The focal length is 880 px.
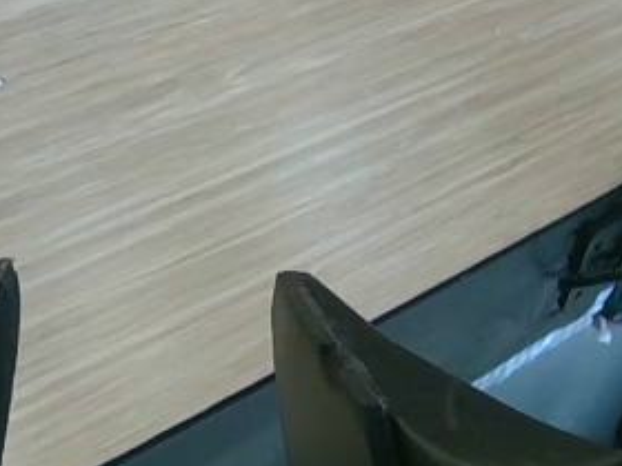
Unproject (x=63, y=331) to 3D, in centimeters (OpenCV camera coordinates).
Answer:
(-8.5, 3.4, 29.2)

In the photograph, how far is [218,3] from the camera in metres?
0.25

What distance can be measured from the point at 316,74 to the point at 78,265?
0.334 ft

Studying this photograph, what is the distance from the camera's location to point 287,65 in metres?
0.28

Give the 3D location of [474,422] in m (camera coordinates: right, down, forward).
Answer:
(0.014, 0.017, 0.084)

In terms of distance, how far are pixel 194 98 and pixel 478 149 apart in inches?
6.71

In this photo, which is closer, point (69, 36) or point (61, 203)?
point (69, 36)

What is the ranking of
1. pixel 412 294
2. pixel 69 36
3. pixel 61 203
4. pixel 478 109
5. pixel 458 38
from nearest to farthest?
pixel 69 36 < pixel 61 203 < pixel 458 38 < pixel 478 109 < pixel 412 294

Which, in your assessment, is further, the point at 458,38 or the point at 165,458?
the point at 165,458

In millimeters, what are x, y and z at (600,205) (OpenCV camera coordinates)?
(160, -17, 520)

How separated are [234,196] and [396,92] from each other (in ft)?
0.25

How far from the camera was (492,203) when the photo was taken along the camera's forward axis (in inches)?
17.19

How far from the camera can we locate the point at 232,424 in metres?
0.40

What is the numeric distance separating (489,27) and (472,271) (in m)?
0.16

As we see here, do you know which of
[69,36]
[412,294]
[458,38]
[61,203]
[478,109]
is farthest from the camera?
[412,294]

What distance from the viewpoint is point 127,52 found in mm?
238

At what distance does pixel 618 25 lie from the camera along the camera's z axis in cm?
41.0

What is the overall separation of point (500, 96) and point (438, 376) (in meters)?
0.30

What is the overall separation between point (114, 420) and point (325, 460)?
0.26 meters

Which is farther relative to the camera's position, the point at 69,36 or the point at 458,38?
the point at 458,38

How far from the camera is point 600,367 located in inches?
27.48

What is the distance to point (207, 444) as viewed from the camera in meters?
0.40

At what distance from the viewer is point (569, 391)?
0.69 metres
